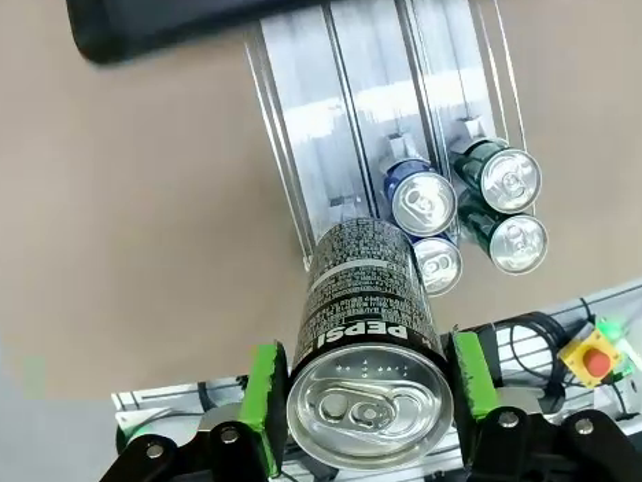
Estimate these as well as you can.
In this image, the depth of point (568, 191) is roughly 513 millimeters.
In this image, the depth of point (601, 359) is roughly 623 millimeters.
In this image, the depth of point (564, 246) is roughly 532 millimeters.
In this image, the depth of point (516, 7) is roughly 457 millimeters.
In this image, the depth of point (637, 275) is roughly 538 millimeters.
